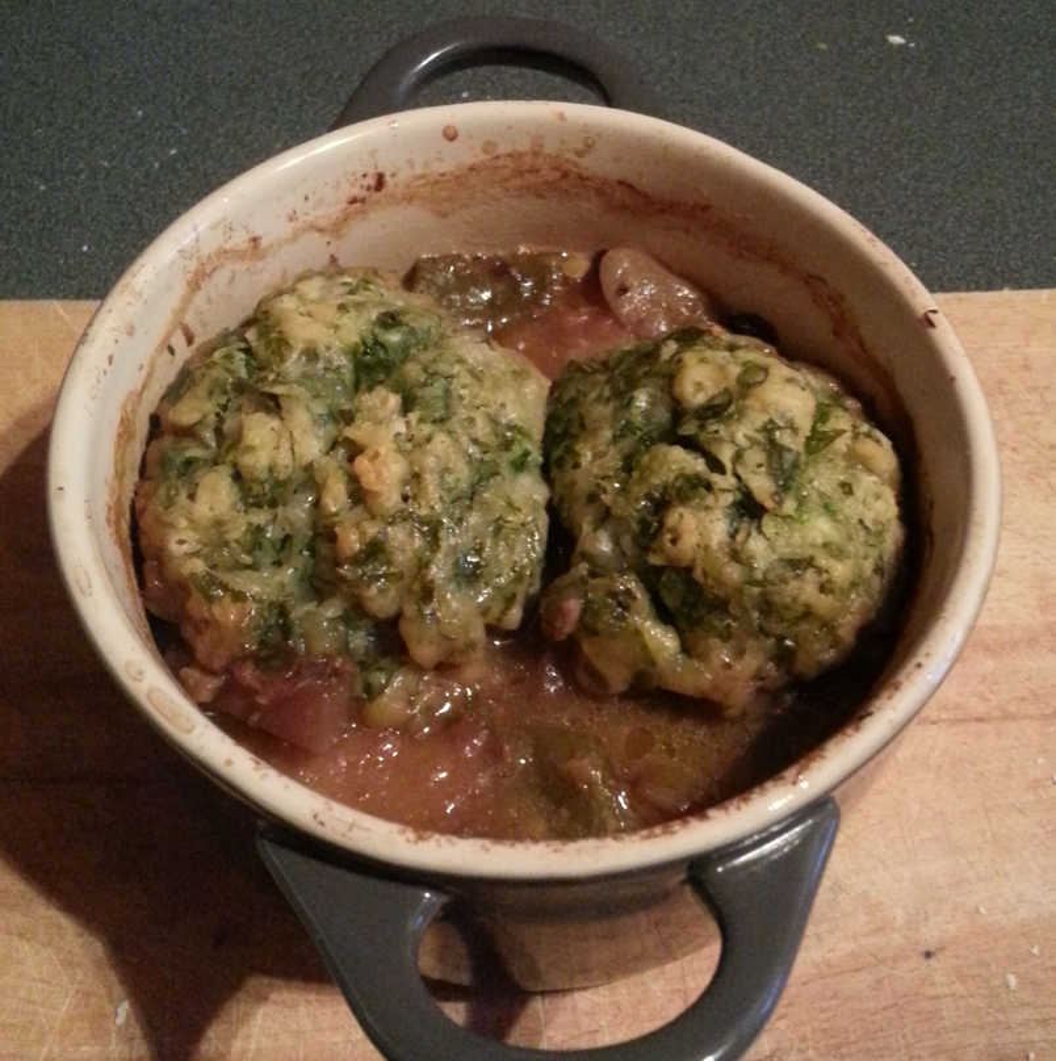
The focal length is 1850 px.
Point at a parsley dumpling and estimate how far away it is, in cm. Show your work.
Location: (344, 487)
Endpoints: (159, 613), (526, 361)
Apparent size = √((526 - 159)² + (613 - 361)²) = 445 px
Physical size ≈ 6.5 cm
Distance from the camera = focal length · physical size / apparent size = 1850 · 6.5 / 445 = 27.0 cm
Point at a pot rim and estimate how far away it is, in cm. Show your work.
Location: (474, 850)
Endpoints: (54, 508), (973, 613)
Apparent size = √((973 - 54)² + (613 - 508)²) = 925 px
Physical size ≈ 12.3 cm
Distance from the camera = focal length · physical size / apparent size = 1850 · 12.3 / 925 = 24.6 cm
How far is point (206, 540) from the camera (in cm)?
26.7
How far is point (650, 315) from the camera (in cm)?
31.7
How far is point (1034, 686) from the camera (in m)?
0.32
